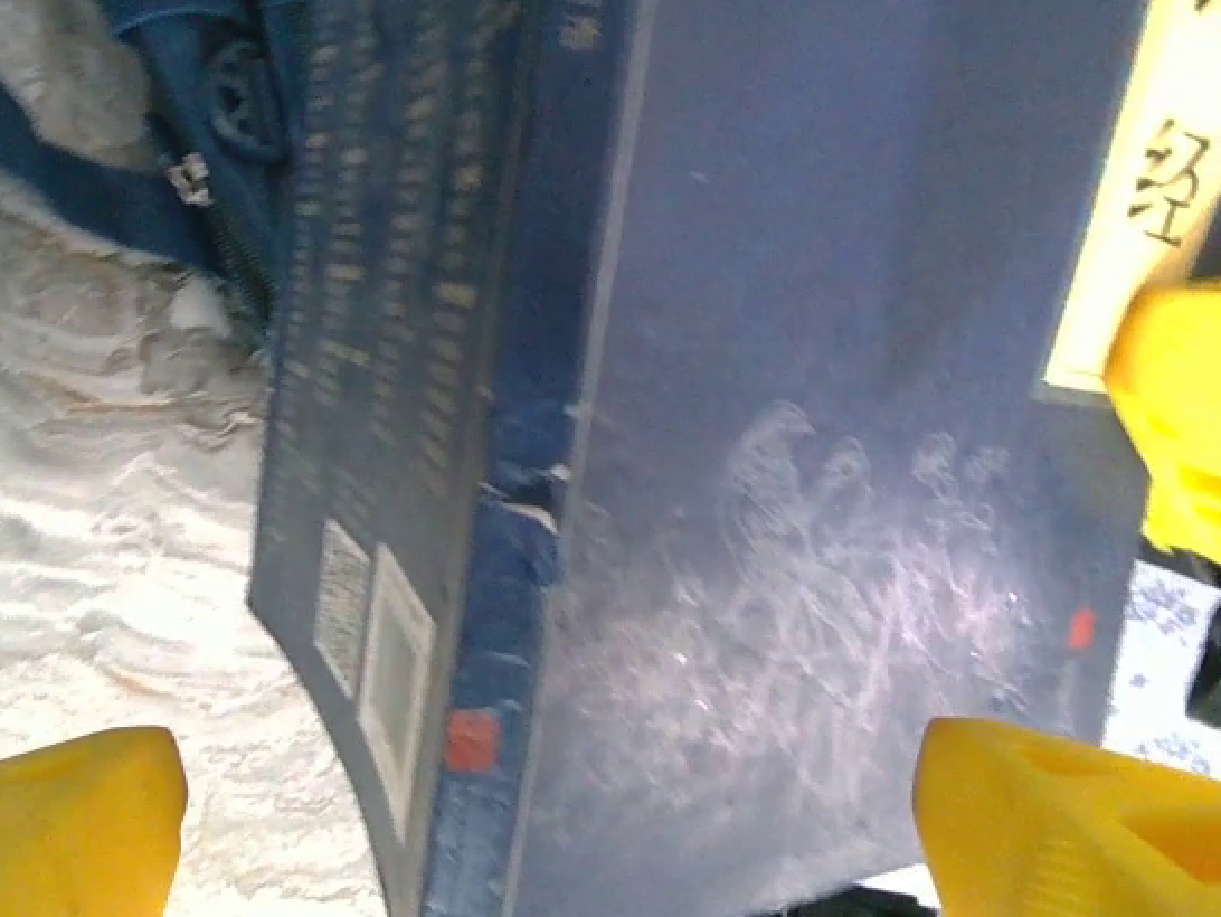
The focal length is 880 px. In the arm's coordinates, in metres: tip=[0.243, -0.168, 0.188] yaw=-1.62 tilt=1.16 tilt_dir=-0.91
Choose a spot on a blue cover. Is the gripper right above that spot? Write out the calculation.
Blue cover: pixel (768, 466)
Going straight down, the gripper lands at: (509, 768)
Gap right in the image ≈ 0.019 m
Gap up in the image ≈ 0.034 m
Image right, in the arm's axes = (cos(yaw), sin(yaw)) = (cos(-1.62), sin(-1.62)) = (-0.049, -0.999)
Image up, in the arm's axes = (-sin(yaw), cos(yaw)) = (0.999, -0.049)
Move = gap right · image right + gap up · image up = 0.019 · (-0.049, -0.999) + 0.034 · (0.999, -0.049) = (0.033, -0.021) m
Goal = tip + move = (0.243, -0.168) + (0.033, -0.021) = (0.276, -0.189) m
Length of the move = √(0.033² + (-0.021)²) = 0.039 m
Lined up (within 0.02 m)? 0.039 ≥ 0.02, so no
